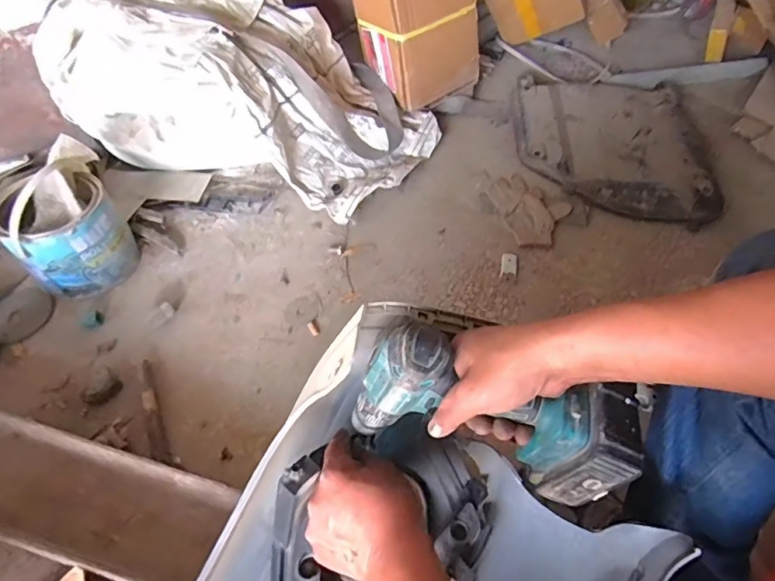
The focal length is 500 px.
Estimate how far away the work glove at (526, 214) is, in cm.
110.6
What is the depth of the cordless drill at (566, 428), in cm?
45.6
